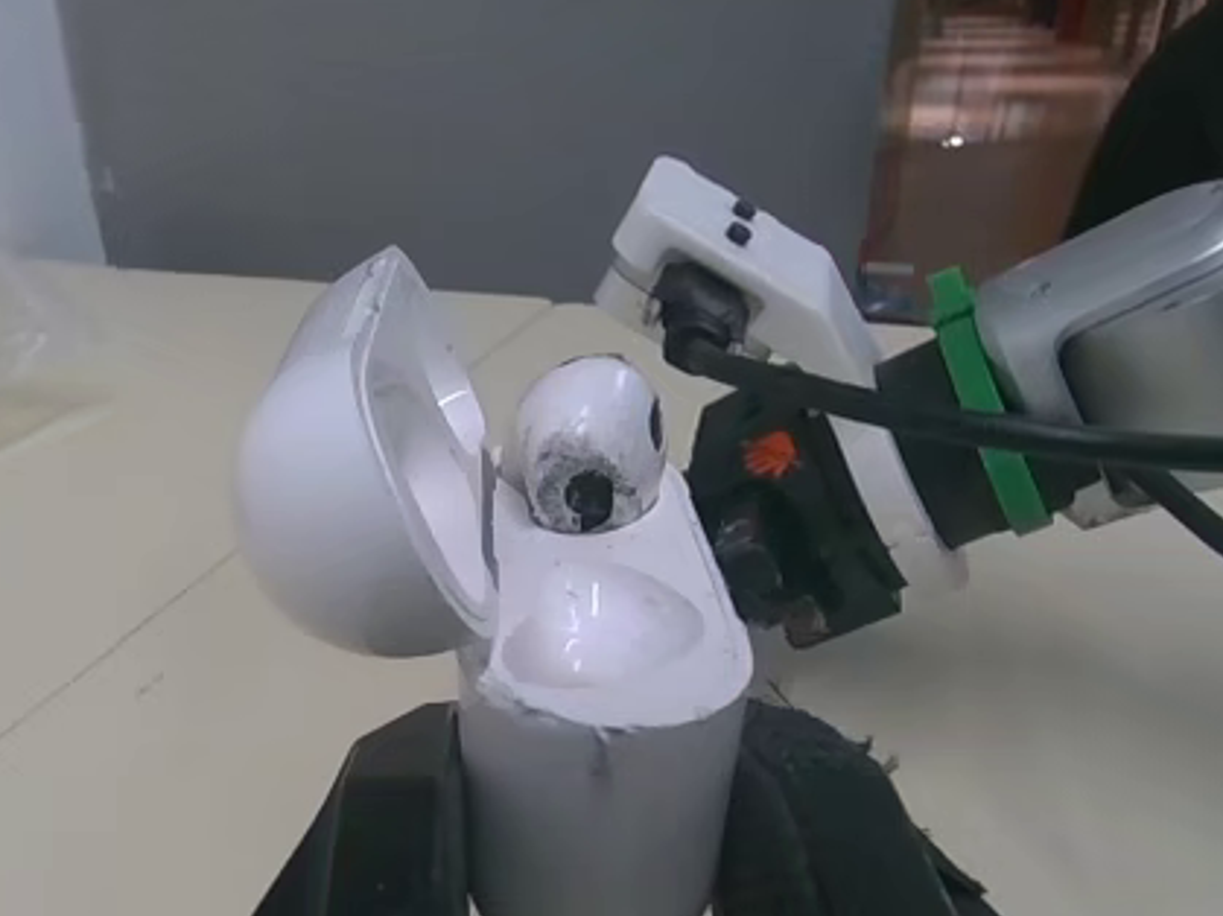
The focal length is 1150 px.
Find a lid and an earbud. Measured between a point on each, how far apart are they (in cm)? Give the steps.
Lid: pixel (363, 462), depth ≈ 7.3 cm
Earbud: pixel (591, 424), depth ≈ 8.6 cm
Difference across the image ≈ 1.6 cm
Depth difference = 8.6 - 7.3 = 1.3 cm
Total distance = sqrt(difference across the image^2 + depth difference^2) = sqrt(1.6^2 + 1.3^2) = 2.1 cm
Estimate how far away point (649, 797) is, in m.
0.076
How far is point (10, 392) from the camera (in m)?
0.519
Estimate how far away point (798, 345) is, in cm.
23.5
